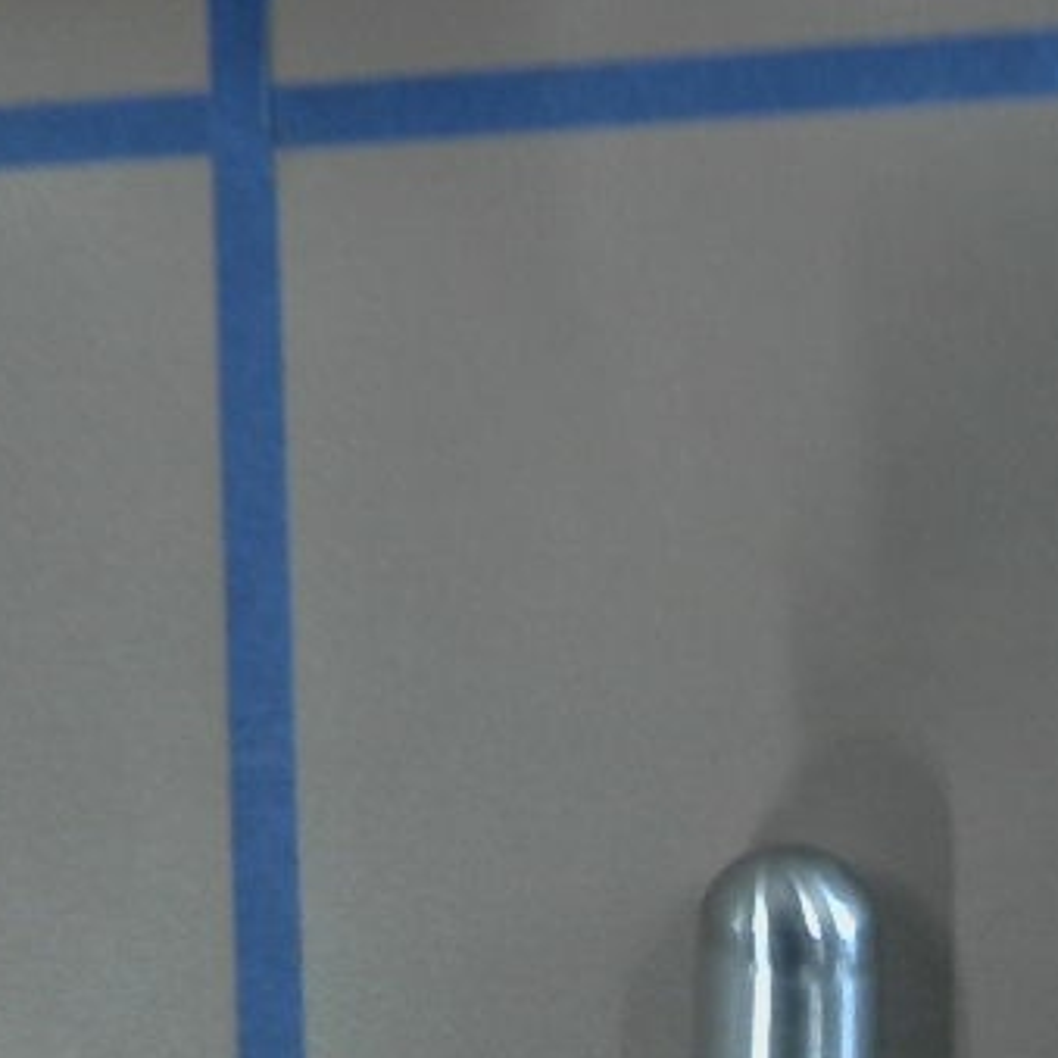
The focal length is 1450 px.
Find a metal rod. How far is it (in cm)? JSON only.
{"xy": [784, 922], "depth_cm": 19.6}
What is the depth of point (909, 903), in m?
0.203
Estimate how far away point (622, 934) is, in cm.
20.6
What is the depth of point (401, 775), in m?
0.210
